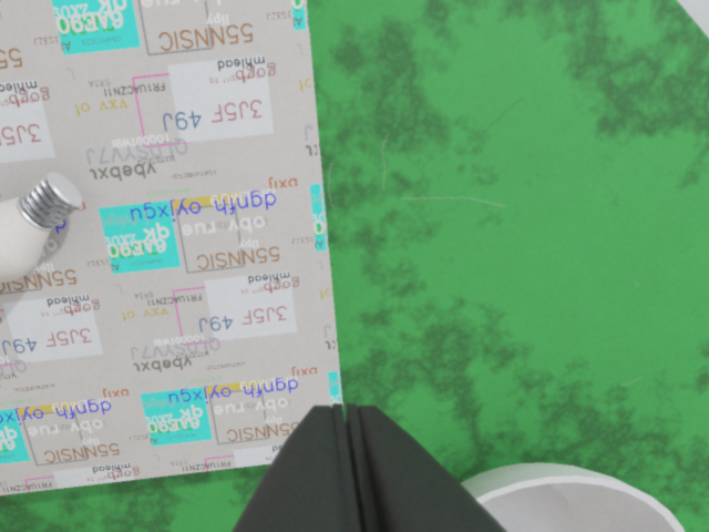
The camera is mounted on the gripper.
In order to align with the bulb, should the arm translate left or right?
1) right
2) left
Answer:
2)
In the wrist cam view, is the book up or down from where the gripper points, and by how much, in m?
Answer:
up 0.004 m
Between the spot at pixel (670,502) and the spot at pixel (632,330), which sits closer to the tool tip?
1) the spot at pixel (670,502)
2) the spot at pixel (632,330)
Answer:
2)
